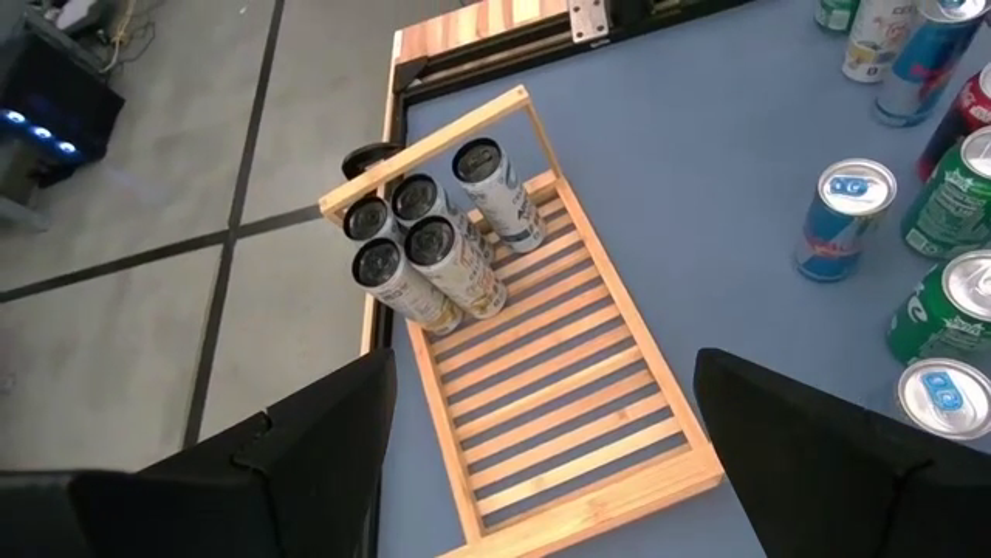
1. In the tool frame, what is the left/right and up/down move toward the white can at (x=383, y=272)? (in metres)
left: 0.128 metres / down: 0.105 metres
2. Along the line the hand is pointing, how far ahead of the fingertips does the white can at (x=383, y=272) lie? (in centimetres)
37.6 centimetres
